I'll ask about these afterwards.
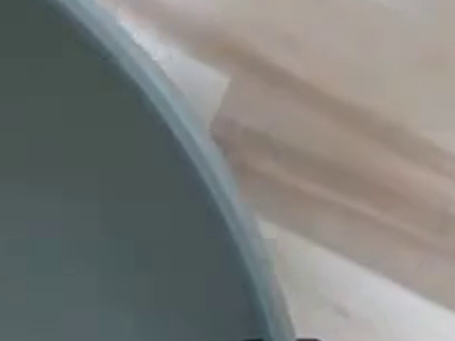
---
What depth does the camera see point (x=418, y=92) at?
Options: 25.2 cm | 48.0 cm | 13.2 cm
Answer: 25.2 cm
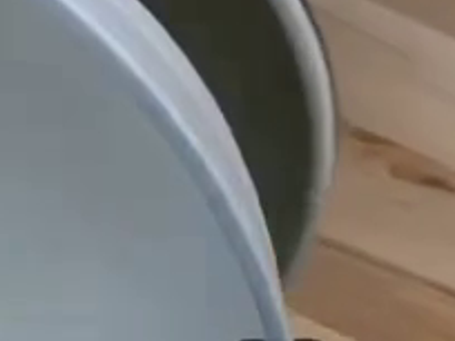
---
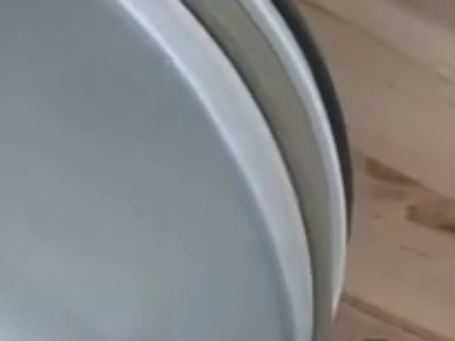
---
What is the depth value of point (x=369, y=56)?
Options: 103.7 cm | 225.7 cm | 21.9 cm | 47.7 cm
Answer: 21.9 cm
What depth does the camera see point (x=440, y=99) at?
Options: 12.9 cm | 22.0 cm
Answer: 22.0 cm
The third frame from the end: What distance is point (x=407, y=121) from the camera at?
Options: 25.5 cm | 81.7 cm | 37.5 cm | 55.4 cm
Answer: 25.5 cm
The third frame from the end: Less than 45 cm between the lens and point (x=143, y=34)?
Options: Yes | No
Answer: Yes
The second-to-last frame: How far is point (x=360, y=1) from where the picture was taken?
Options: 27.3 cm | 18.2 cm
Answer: 27.3 cm
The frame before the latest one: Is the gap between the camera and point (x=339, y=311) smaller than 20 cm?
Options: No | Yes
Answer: No
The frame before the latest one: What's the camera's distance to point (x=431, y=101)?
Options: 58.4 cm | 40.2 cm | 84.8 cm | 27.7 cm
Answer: 27.7 cm
